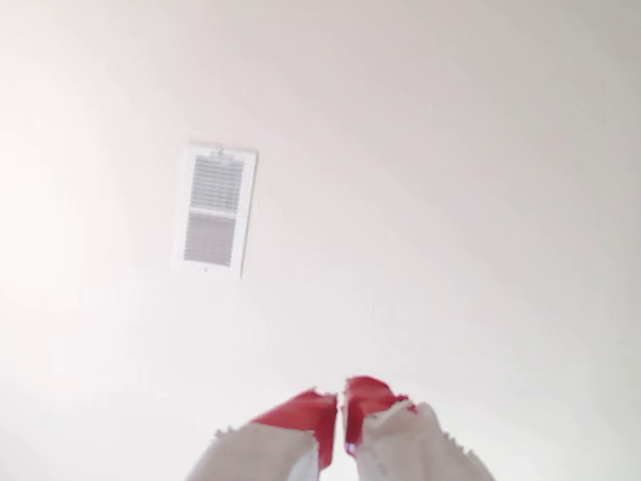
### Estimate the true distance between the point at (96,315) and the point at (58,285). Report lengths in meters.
0.10 metres

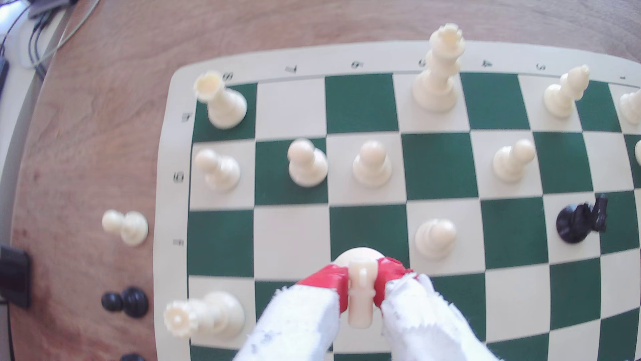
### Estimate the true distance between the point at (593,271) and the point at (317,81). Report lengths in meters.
0.19 metres

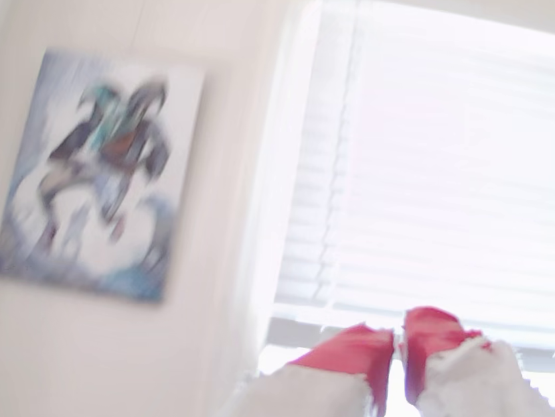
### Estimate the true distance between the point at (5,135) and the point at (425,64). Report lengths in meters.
0.99 metres

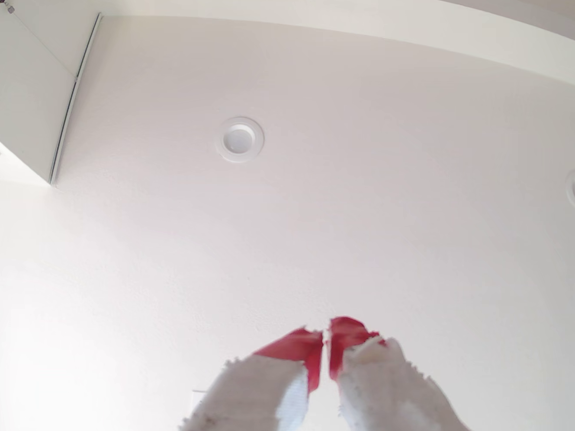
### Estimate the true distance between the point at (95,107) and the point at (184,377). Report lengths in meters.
0.61 metres

